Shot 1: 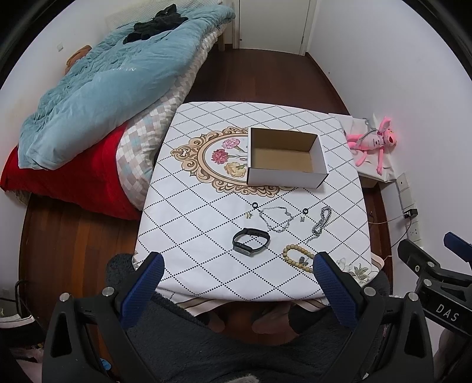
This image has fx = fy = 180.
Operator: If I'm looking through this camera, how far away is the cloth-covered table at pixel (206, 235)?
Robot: 14.6 in
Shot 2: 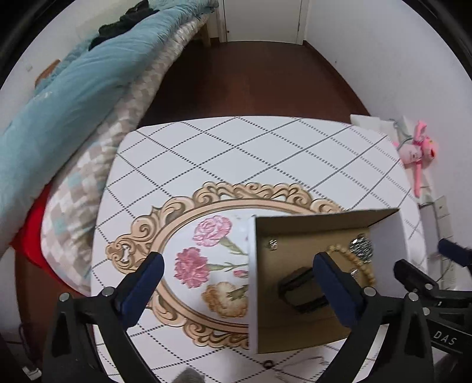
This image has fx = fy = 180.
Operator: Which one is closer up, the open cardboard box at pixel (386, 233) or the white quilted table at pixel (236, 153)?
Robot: the open cardboard box
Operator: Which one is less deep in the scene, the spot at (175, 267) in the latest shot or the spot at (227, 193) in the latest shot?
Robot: the spot at (175, 267) in the latest shot
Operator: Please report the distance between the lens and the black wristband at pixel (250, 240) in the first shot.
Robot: 14.5 in
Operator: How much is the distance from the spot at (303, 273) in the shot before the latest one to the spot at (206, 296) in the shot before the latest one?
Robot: 8.1 in
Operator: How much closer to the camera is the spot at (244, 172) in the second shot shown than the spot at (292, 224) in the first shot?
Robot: 5.4 in
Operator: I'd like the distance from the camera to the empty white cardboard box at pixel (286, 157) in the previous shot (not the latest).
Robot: 17.8 in
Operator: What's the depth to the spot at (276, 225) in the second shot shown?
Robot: 6.8 in
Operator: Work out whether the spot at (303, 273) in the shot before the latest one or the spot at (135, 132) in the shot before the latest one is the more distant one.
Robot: the spot at (135, 132) in the shot before the latest one
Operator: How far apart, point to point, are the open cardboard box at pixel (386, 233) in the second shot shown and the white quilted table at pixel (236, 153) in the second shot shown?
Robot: 9.3 in
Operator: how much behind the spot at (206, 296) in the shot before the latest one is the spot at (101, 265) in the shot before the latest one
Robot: 15.3 in
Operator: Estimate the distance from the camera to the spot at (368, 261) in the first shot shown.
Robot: 13.5 in
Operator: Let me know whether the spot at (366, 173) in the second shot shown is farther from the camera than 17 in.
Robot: no
